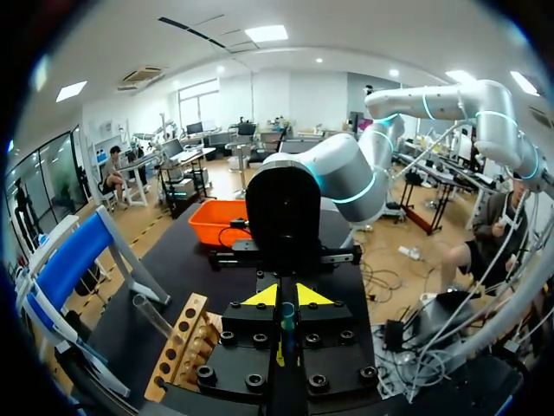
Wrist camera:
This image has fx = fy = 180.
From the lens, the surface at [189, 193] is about 7.9 feet away.
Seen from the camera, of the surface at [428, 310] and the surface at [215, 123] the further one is the surface at [215, 123].
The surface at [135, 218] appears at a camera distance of 6.9 feet.
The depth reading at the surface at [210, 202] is 2.0 feet.
